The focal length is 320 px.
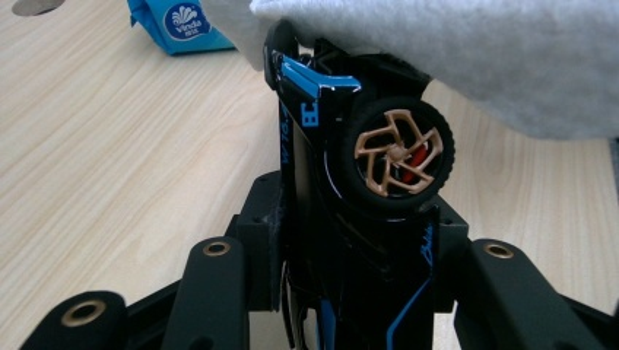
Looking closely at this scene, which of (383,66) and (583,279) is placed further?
(583,279)

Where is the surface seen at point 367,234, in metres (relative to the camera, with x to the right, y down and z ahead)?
(0.013, 0.013, 0.070)

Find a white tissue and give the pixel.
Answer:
(453, 59)

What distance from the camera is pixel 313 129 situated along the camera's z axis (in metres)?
0.070

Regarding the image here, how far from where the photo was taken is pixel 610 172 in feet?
0.655

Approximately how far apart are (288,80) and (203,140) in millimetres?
161

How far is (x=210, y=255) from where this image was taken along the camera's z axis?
2.70 inches

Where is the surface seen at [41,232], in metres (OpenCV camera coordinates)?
(-0.156, 0.033, 0.183)

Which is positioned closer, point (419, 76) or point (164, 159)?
point (419, 76)

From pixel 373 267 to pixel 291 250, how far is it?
24mm

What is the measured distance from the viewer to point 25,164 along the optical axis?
0.210 metres

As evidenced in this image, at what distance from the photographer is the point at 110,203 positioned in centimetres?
19.3

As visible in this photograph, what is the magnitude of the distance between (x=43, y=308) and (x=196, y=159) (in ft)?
0.364

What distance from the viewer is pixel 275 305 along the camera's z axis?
77 mm

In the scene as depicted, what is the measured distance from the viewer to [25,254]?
176 millimetres

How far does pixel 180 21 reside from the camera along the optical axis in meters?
0.240

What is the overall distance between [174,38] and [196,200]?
142 mm

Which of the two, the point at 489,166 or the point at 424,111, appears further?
the point at 489,166
